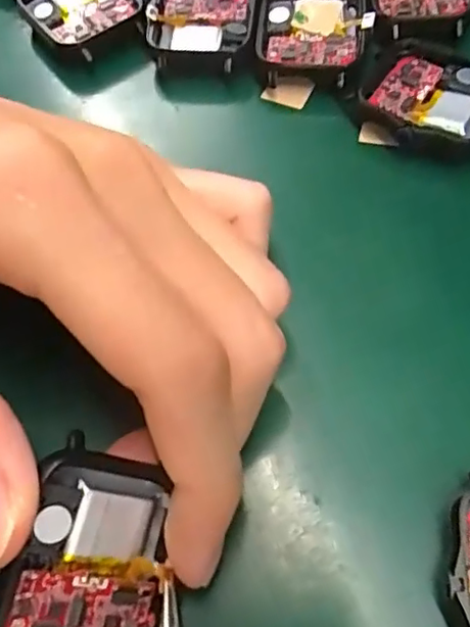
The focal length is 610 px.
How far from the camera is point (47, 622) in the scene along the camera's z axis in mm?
118

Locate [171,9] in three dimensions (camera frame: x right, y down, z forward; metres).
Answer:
(-0.023, -0.110, 0.221)

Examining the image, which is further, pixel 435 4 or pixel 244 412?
pixel 435 4

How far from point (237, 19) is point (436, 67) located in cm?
7.2

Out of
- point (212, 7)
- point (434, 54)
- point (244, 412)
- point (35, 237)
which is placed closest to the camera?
point (35, 237)

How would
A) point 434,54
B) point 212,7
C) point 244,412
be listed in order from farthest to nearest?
1. point 212,7
2. point 434,54
3. point 244,412

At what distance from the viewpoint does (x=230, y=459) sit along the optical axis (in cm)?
11.6

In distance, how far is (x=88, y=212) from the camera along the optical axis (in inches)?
4.41

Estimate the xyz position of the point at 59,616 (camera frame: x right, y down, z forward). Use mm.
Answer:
(-34, 59, 119)

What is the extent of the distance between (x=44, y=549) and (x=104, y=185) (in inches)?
2.85

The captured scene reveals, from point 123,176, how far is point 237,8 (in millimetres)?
125

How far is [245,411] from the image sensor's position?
5.14 inches

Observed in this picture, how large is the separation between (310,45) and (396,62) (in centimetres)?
3.0

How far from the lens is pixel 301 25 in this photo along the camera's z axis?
0.213 meters

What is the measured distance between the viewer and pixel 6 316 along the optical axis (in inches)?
6.05

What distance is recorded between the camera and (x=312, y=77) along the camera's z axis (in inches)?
8.01

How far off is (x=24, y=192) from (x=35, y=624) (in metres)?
0.081

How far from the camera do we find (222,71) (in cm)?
20.9

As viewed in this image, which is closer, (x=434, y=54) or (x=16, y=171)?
(x=16, y=171)

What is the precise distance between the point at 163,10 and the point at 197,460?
0.565 ft

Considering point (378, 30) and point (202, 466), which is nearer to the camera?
point (202, 466)

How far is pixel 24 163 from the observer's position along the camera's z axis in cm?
10.8

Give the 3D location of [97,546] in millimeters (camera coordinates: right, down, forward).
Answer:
(-28, 48, 125)
